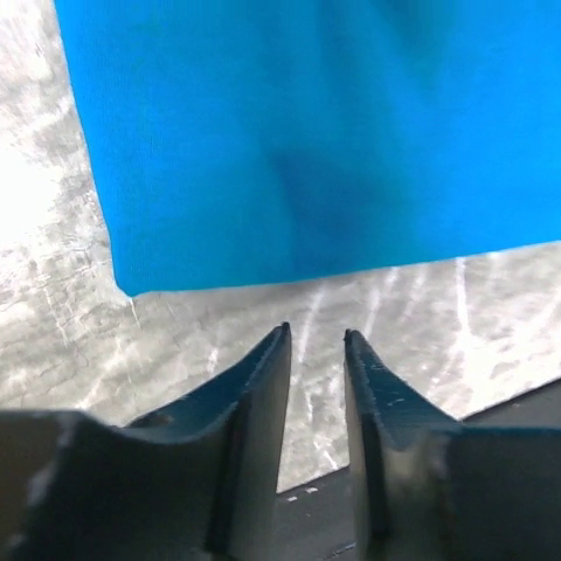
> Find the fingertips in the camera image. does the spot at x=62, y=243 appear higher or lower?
Higher.
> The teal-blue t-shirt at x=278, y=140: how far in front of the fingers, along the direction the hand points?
Around 1.6 in.
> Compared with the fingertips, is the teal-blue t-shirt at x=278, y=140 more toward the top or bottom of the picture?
Top.
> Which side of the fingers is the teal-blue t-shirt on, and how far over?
0.5 in left.
